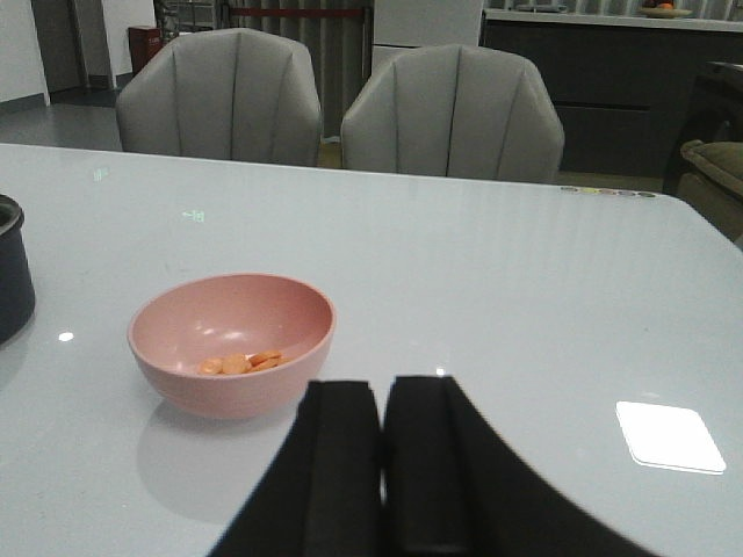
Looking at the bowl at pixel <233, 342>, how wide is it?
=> The span of the bowl at pixel <233, 342> from edge to edge is 12.1cm.
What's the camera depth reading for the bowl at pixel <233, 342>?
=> The camera is separated from the bowl at pixel <233, 342> by 43.0cm.
